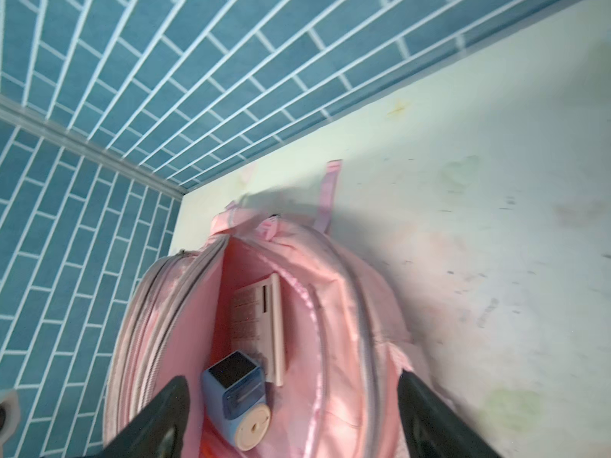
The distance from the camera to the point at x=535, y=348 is 8.8 inches.
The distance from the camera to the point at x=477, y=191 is 11.5 inches.
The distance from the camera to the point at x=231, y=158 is 25.9 inches.
